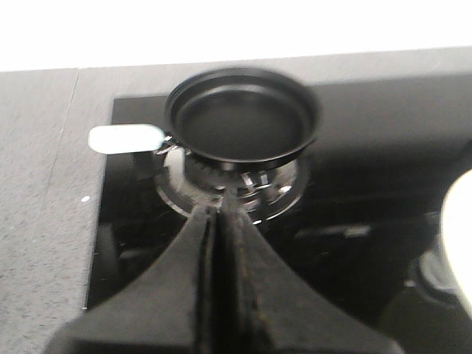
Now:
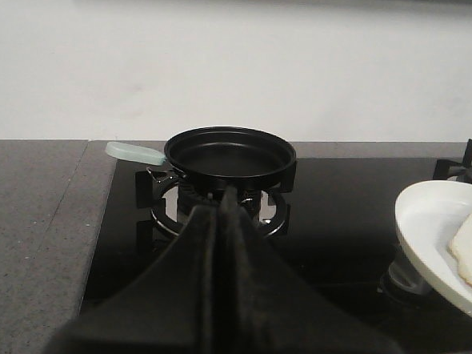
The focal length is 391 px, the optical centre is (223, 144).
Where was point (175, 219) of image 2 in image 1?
[181, 191]
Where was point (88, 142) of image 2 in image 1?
[78, 71]
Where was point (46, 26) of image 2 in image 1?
out of view
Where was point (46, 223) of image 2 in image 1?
[39, 199]
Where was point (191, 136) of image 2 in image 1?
[194, 85]
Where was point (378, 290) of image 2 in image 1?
[409, 281]
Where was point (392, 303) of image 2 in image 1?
[423, 300]
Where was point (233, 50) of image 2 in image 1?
out of view
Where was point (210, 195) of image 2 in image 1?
[218, 167]
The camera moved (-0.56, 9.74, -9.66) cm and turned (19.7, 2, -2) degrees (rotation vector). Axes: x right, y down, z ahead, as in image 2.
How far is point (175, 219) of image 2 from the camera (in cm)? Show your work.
Match in image 1: (181, 191)
Lens distortion: small
Without the rotation = (181, 191) rotated by (-19.7, -2, 2) degrees = (157, 338)
Shift in y = 338 - 219 = 119 px
Pixels from centre = 338 - 144 = 194 px
Depth = (focal length × move down - pixels from centre × move ahead) / shift = (391 × 9.74 - 194 × (-9.66)) / 119 = (3808.34 - (-1874.04)) / 119 = 5682.38 / 119 = 47.8 cm
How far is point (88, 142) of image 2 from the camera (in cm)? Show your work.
Match in image 1: (78, 71)
Lens distortion: small
Without the rotation = (78, 71) rotated by (-19.7, -2, 2) degrees = (63, 201)
Shift in y = 201 - 142 = 59 px
Pixels from centre = 201 - 144 = 57 px
Depth = (focal length × move down - pixels from centre × move ahead) / shift = (391 × 9.74 - 57 × (-9.66)) / 59 = (3808.34 - (-550.62)) / 59 = 4358.96 / 59 = 73.9 cm
